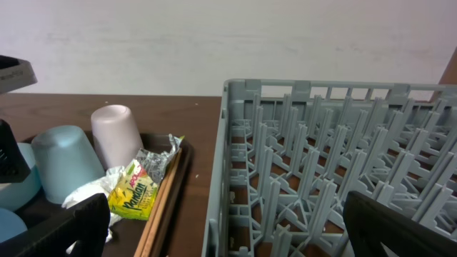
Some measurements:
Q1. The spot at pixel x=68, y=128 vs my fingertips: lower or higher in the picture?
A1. higher

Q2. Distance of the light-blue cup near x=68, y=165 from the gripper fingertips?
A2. 26.9 cm

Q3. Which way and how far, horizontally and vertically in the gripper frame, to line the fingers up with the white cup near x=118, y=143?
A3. 15.9 cm left / 9.0 cm down

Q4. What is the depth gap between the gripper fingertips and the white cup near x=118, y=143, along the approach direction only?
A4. 22.3 cm

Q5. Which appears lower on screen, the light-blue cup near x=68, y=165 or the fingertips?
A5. the fingertips

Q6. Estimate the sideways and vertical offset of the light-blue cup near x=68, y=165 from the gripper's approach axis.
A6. 19.4 cm left / 8.8 cm down

